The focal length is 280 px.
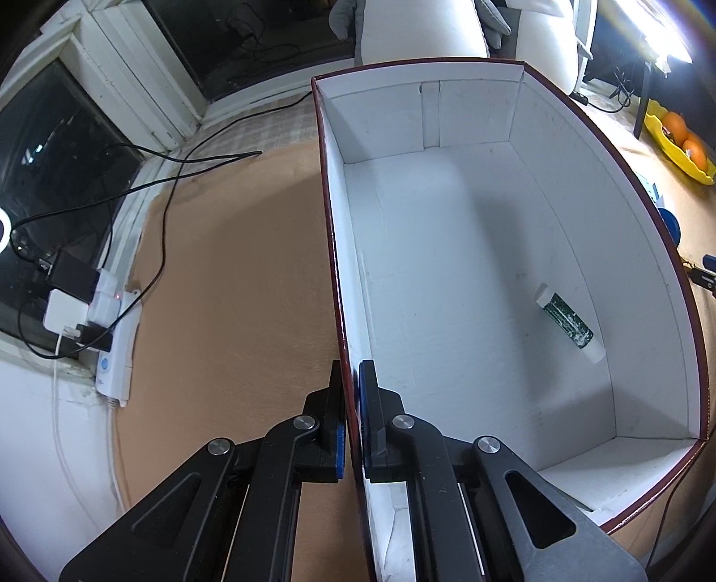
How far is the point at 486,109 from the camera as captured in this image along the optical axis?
7.08 inches

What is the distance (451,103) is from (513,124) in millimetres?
74

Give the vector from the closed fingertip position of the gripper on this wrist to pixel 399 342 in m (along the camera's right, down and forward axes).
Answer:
(0.032, -0.004, 0.054)

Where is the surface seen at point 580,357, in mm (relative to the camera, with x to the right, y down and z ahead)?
(170, 45, 150)

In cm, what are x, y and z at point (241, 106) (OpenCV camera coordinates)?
(-19.1, -32.9, 36.2)

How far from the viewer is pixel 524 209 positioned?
7.84 inches

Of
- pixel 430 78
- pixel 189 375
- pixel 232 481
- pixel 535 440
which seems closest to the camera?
pixel 232 481

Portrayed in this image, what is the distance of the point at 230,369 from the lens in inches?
8.01

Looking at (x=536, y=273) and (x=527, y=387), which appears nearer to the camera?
(x=527, y=387)

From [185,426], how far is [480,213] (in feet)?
1.04

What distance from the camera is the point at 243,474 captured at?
0.06 metres

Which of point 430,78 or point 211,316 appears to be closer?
point 430,78

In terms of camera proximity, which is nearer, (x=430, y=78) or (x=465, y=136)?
(x=430, y=78)

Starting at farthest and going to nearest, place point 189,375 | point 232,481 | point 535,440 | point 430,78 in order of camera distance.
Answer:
point 189,375, point 430,78, point 535,440, point 232,481

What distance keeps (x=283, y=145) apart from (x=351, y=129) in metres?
0.12

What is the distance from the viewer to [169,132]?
33.9 centimetres

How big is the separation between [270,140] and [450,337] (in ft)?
1.03

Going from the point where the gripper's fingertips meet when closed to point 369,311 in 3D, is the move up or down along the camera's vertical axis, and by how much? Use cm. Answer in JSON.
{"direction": "up", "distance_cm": 2.5}

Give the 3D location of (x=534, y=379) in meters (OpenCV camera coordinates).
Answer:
(0.126, 0.057, 0.155)

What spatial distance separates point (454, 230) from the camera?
0.20 metres

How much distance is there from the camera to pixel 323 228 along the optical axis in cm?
23.2

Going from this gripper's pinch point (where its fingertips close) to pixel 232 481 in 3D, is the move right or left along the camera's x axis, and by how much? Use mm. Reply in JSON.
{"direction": "left", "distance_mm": 33}

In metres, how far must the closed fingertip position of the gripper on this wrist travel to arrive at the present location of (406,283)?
0.09

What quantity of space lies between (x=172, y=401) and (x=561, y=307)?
33.4cm

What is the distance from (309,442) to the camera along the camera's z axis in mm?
74

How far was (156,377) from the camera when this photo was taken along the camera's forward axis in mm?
216

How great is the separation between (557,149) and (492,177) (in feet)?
0.24
